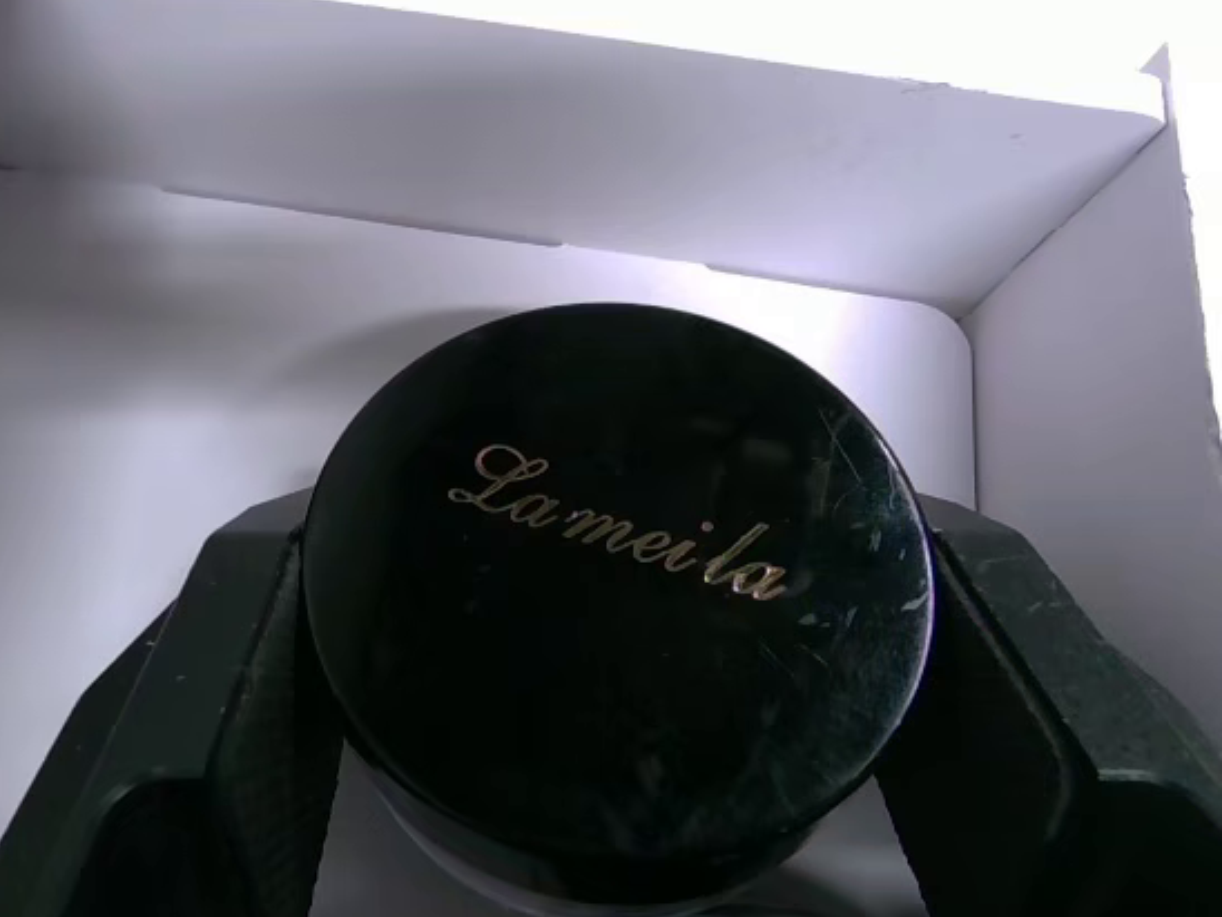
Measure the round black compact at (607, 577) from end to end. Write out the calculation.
Real size ≈ 4.8 cm
Endpoints: (457, 340), (785, 856)
Size in the image = √((785 - 457)² + (856 - 340)²) = 611 px
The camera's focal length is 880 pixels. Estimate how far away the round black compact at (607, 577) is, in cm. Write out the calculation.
Distance from the camera = focal length · real size / size in the image = 880 · 4.8 / 611 = 6.9 cm
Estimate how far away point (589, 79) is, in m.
0.089
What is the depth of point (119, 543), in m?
0.100
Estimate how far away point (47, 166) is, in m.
0.110
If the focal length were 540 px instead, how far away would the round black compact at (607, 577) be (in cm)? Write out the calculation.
Distance from the camera = focal length · real size / size in the image = 540 · 4.8 / 611 = 4.2 cm
